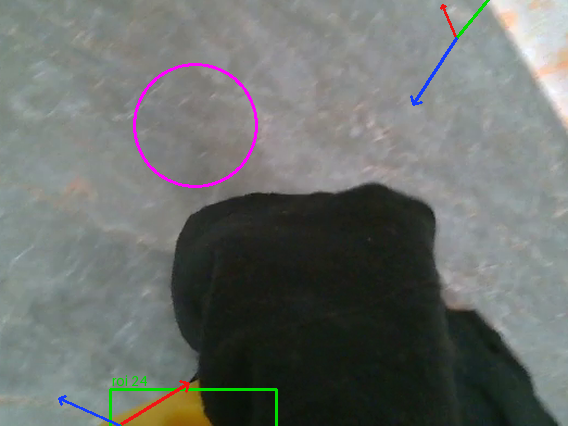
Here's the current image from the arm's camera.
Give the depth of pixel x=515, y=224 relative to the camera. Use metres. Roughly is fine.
0.45

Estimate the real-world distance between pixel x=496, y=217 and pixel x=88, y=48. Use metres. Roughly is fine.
0.39

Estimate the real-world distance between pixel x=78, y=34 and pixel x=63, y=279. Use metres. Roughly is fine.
0.16

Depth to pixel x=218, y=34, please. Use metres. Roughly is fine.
0.32

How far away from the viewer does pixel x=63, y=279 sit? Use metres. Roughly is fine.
0.26

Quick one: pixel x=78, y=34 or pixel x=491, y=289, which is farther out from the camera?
pixel x=491, y=289

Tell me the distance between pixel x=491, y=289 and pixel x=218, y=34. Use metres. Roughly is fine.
0.34

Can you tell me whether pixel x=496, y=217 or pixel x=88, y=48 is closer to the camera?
pixel x=88, y=48

